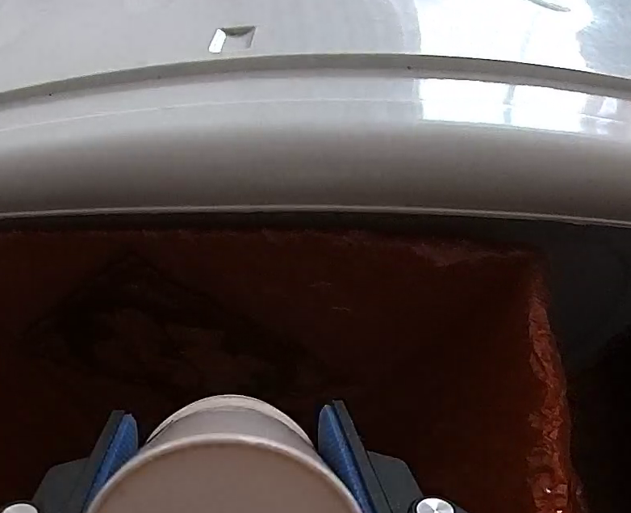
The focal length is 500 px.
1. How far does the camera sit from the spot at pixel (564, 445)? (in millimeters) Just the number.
152
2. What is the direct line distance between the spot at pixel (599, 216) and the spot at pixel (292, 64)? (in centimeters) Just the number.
14
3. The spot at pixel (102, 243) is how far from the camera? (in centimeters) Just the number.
23
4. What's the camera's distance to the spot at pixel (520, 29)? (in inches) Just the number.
9
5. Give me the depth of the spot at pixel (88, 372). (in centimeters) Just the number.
35
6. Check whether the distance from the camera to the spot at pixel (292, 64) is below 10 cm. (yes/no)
no
